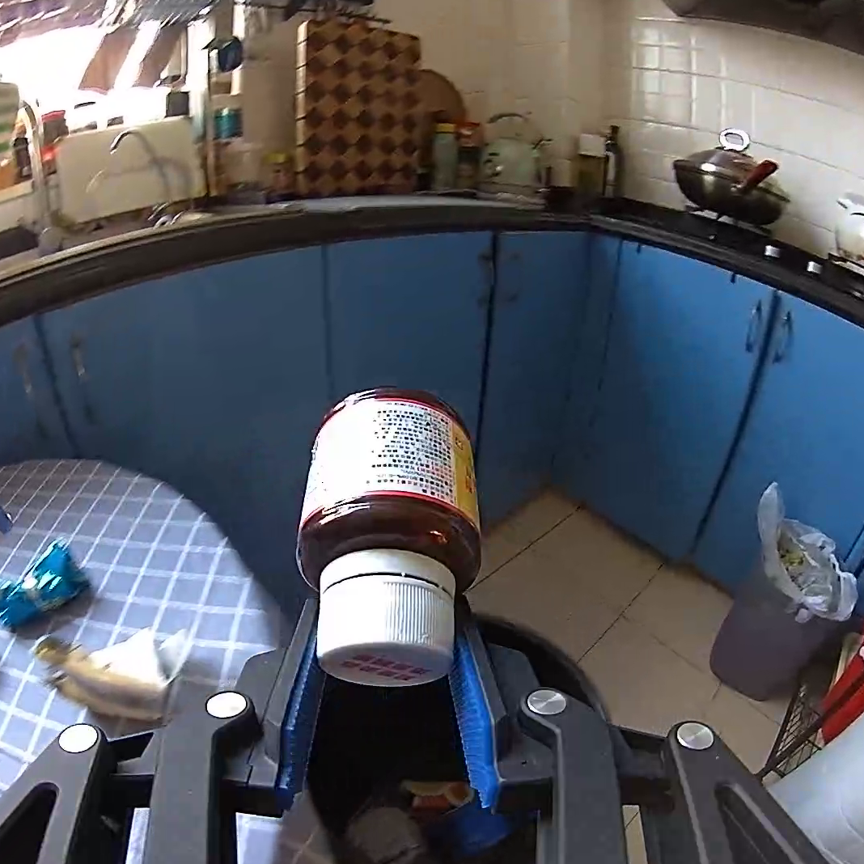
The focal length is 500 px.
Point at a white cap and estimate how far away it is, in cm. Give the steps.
Pixel: (383, 601)
Edge pixels: (319, 614), (454, 620)
Apparent span = √((454 - 319)² + (620 - 614)²) = 135 px
Physical span ≈ 2.8 cm
Distance = focal length · physical span / apparent span = 500 · 2.8 / 135 = 10.4 cm
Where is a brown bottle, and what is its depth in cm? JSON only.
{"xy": [387, 543], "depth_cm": 10.4}
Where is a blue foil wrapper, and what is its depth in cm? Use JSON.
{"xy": [55, 579], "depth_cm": 27.4}
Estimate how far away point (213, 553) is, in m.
0.332
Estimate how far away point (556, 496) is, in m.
1.391
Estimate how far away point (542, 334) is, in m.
1.022
